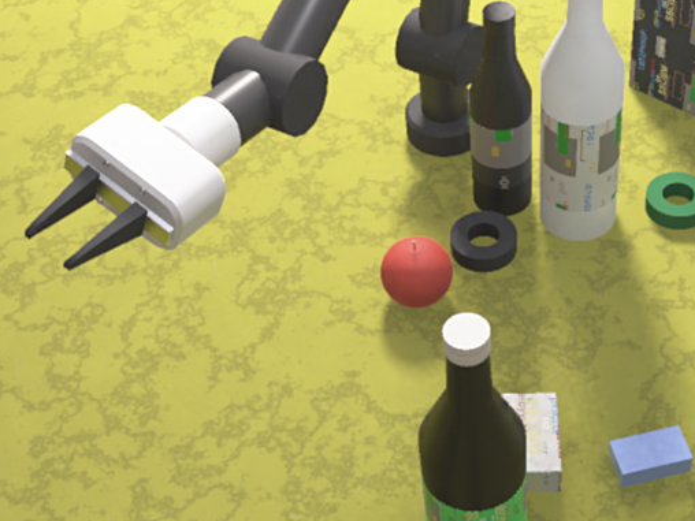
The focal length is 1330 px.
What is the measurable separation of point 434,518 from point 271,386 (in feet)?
0.96

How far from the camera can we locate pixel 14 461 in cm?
118.6

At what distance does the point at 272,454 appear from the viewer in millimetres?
1162

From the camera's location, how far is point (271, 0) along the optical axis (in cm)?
162.2

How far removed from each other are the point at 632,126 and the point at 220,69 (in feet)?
1.72

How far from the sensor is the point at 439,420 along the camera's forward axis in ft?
2.94

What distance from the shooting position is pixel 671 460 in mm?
1093

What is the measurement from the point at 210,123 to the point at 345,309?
0.32m

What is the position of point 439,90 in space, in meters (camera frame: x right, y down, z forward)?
(0.094, -0.173, 1.354)

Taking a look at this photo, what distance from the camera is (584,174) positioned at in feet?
4.05

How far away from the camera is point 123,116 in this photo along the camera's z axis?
0.99 meters

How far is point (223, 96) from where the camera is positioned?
40.63 inches

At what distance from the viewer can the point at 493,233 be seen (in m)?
1.31

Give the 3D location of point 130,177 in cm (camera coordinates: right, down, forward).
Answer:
(-15.4, -5.9, 95.7)

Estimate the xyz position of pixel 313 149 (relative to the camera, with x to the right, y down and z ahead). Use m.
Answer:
(-0.036, -0.119, 1.429)
